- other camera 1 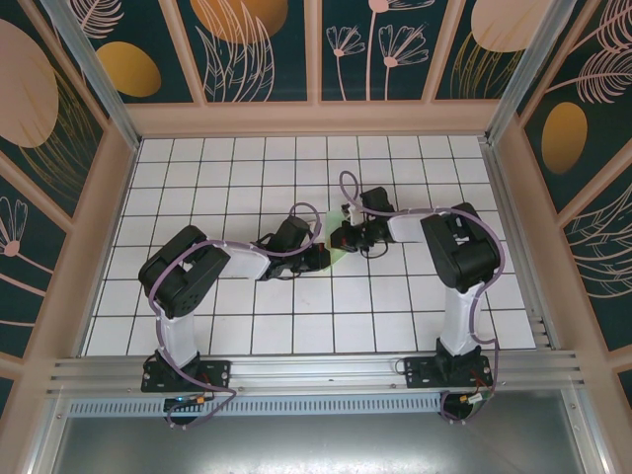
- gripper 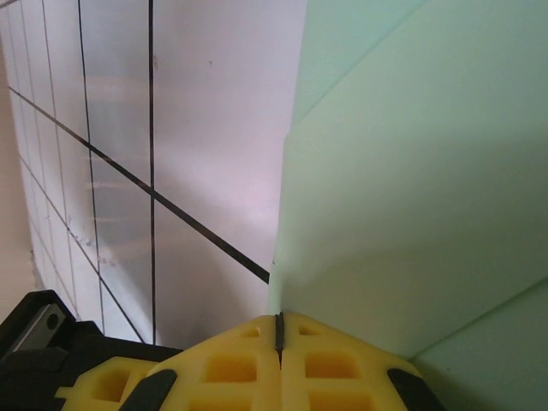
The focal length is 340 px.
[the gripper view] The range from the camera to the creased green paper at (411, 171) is 0.063 metres.
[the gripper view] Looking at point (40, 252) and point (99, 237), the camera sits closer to point (99, 237).
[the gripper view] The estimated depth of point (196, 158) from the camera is 0.121 metres.
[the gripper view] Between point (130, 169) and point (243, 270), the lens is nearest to point (243, 270).
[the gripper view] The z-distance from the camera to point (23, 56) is 0.359 metres.
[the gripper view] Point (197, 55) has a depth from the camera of 0.110 metres.
